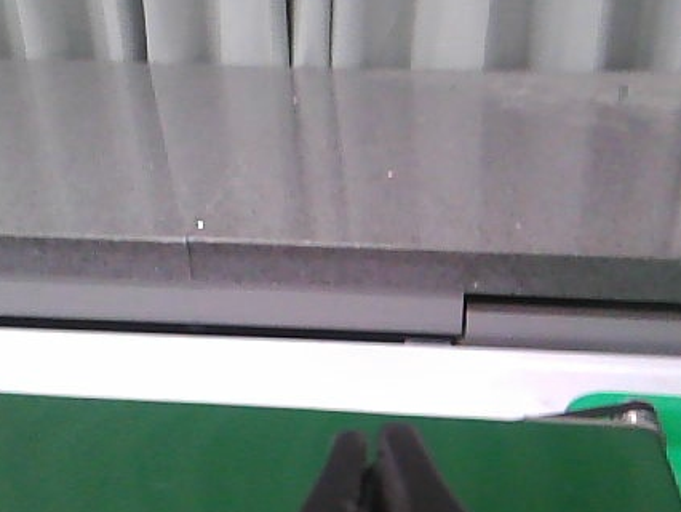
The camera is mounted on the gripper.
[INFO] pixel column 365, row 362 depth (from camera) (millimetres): 624
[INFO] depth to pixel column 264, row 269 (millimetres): 628
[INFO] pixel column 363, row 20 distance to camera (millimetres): 1141
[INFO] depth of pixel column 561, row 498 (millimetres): 391
